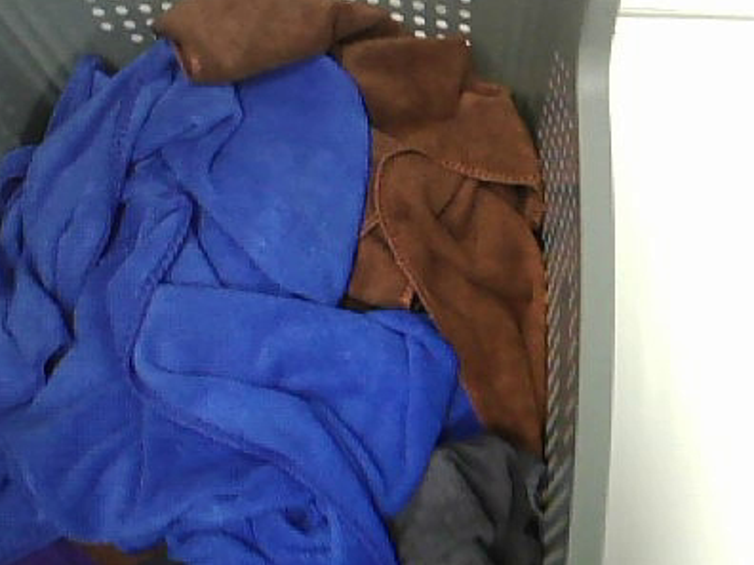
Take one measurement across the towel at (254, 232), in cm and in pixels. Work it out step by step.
Real size ≈ 23.0 cm
Opposite edges: (122, 548), (329, 57)
Apparent size = √((329 − 122)² + (548 − 57)²) = 533 px
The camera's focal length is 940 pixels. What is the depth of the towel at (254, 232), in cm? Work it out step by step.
Distance = focal length × real size / apparent size = 940 × 23.0 / 533 = 40.6 cm
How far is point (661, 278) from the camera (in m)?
0.472
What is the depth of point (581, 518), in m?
0.274
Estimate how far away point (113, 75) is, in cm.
46.7
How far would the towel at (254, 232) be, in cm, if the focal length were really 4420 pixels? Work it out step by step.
Distance = focal length × real size / apparent size = 4420 × 23.0 / 533 = 190.7 cm
